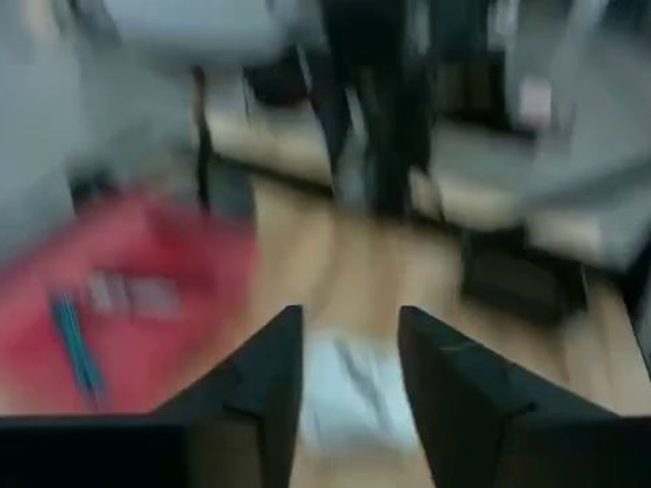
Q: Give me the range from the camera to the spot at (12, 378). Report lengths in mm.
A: ~439 millimeters.
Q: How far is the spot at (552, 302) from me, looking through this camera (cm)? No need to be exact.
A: ~57 centimeters.
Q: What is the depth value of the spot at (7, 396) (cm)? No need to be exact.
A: ~42 centimeters.
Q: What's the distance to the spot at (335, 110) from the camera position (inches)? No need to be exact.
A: ~13 inches.
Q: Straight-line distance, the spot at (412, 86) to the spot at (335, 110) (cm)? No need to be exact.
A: ~6 centimeters.
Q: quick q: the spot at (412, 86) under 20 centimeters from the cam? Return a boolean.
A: False
